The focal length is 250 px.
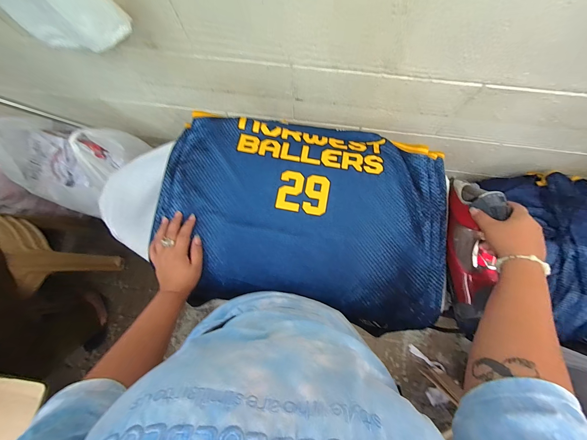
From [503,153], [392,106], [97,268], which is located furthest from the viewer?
[97,268]

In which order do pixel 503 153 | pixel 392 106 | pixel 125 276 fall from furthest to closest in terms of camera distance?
pixel 125 276
pixel 503 153
pixel 392 106

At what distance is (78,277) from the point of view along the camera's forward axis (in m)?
1.026

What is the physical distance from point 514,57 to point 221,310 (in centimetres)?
68.1

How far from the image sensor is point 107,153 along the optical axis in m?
0.882

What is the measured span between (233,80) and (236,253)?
0.432m

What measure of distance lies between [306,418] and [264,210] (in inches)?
15.13

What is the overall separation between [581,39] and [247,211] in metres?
0.638

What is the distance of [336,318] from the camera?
40.7cm

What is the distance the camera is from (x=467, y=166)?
0.870 metres

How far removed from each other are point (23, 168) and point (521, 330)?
1373 millimetres

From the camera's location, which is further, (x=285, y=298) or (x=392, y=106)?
(x=392, y=106)

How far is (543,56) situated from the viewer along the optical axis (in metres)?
0.435

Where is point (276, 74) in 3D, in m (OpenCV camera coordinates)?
(-0.039, -0.338, 0.571)

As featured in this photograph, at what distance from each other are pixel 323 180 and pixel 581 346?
98.3 centimetres

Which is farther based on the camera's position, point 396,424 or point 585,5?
point 585,5

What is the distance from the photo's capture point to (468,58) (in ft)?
1.526

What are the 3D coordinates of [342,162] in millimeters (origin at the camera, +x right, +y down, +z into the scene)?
(106, -124, 531)

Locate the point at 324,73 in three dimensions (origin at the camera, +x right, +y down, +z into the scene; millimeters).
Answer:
(69, -324, 544)

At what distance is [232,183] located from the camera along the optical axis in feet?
1.709

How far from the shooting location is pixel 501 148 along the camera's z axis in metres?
0.736

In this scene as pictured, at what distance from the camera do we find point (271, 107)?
0.692m
